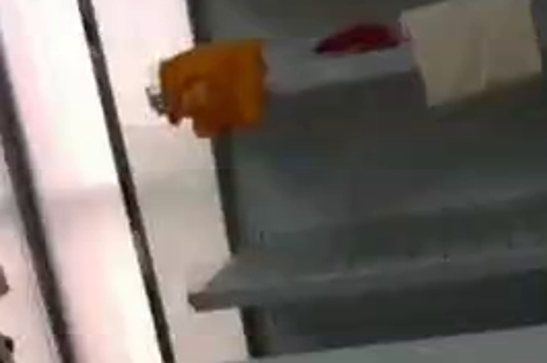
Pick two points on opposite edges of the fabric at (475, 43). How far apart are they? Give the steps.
True span ≈ 18.8 cm
Opposite edges: (416, 60), (533, 28)
Span in the image = √((533 - 416)² + (60 - 28)²) = 121 px
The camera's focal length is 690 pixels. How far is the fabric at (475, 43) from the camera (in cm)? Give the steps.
Distance = focal length × true span / span in the image = 690 × 18.8 / 121 = 107.2 cm
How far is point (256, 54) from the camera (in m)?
1.157
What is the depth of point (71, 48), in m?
1.798
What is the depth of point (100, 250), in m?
1.931
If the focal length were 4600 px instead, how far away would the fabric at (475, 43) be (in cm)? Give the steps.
Distance = focal length × true span / span in the image = 4600 × 18.8 / 121 = 714.7 cm
